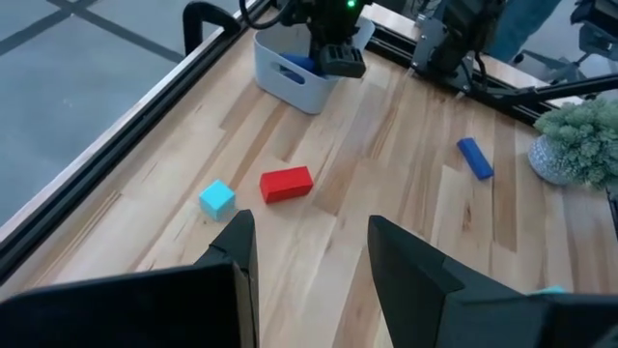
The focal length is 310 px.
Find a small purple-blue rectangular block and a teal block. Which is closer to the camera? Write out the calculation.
Small purple-blue rectangular block: pixel (466, 144), depth ≈ 52.9 cm
Teal block: pixel (217, 197), depth ≈ 35.7 cm
Comparison: 35.7 < 52.9
Closer to the camera: teal block
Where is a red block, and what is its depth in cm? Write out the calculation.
Location: (286, 184)
Edges: (260, 189), (311, 178)
Size in the image = √((311 - 260)² + (189 - 178)²) = 52 px
Physical size ≈ 6.5 cm
Distance = focal length × physical size / size in the image = 310 × 6.5 / 52 = 38.8 cm
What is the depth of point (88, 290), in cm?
3.8
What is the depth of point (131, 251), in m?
0.33
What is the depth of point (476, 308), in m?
0.05
